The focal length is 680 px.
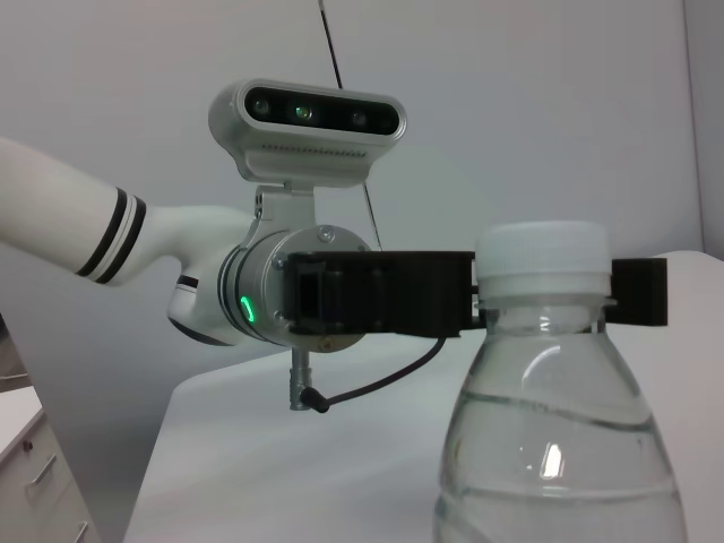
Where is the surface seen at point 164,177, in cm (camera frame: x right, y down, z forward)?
(-21.0, -9.8, 70.4)

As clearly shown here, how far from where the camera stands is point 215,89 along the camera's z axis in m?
0.686

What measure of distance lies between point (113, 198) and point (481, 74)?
450 mm

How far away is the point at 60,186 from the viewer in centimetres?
37.5

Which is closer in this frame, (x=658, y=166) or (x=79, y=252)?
(x=79, y=252)

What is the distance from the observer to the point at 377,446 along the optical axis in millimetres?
540

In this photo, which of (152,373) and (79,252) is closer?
(79,252)

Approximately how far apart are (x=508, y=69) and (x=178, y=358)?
47.3 cm

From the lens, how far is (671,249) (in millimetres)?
807

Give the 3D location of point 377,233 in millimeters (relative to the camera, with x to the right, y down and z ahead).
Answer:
(8, -44, 758)

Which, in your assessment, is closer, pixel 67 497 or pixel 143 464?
pixel 143 464

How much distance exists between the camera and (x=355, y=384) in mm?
645

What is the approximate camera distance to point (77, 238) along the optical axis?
0.374 meters

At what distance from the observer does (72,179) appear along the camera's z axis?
38.3 centimetres

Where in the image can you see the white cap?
[541,261]

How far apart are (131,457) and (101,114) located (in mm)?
382

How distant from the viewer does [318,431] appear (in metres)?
0.580

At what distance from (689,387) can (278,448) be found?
0.326 metres
